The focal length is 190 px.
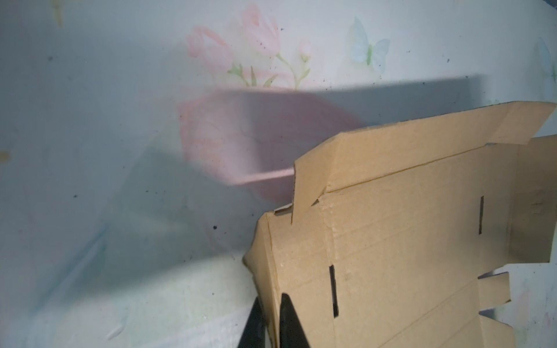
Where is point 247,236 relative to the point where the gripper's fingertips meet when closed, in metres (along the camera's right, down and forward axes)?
(-0.014, -0.023, 0.033)

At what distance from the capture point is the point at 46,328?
93 mm

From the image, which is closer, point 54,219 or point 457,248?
point 54,219

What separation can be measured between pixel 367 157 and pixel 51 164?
0.569 feet

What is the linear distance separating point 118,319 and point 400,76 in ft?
0.86

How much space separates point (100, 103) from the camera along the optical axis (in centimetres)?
9.9

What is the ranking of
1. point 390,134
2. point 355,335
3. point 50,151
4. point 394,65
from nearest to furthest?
point 50,151 → point 390,134 → point 355,335 → point 394,65

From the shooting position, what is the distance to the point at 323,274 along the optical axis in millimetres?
138

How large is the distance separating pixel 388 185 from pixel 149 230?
170mm

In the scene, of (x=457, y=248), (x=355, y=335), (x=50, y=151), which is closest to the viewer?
(x=50, y=151)

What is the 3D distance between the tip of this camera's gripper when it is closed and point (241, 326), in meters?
0.05

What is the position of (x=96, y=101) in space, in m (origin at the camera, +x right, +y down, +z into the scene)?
(-0.088, -0.042, 0.098)

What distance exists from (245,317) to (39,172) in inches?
5.14

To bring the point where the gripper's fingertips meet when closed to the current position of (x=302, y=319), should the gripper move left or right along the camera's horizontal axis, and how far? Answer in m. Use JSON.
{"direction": "right", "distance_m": 0.022}

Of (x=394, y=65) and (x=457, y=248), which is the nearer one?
(x=394, y=65)

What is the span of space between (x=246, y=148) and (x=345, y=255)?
0.333 ft

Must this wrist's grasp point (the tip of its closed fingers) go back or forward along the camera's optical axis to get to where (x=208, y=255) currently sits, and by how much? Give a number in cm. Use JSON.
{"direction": "forward", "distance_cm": 2.4}

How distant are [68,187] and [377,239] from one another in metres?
0.20

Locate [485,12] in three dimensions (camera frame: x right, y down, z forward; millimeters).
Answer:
(237, -185, 218)

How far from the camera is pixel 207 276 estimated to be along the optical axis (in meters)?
0.12

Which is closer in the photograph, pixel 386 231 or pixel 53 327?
pixel 53 327

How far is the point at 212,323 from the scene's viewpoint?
4.73 inches

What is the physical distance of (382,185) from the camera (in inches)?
6.11

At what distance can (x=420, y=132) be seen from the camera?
0.444ft

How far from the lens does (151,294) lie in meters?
0.11

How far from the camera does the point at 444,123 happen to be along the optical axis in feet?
0.46

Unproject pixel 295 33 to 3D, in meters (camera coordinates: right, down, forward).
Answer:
(0.017, -0.102, 0.136)
